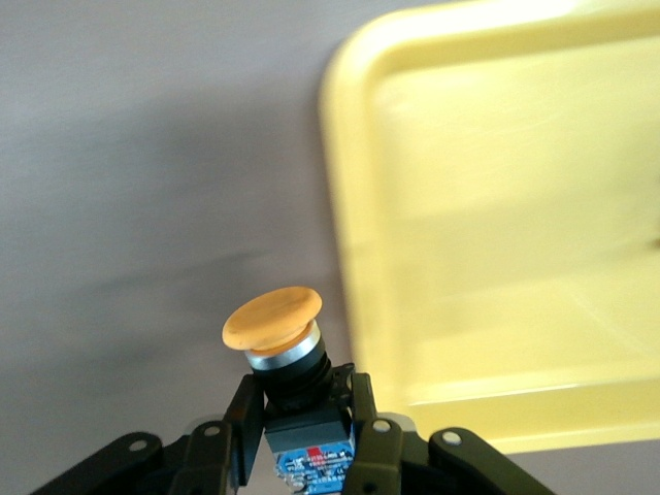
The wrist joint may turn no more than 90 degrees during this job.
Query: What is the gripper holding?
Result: It is holding a push-button switch with a rounded orange top.
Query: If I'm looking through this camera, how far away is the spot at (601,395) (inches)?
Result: 10.6
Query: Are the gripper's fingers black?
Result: Yes, the gripper's fingers are black.
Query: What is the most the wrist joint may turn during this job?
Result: The wrist joint may turn no more than 90 degrees.
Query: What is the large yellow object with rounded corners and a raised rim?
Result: A tray
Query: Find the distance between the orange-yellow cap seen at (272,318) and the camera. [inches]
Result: 5.7
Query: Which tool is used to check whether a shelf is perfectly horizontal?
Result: A spirit level
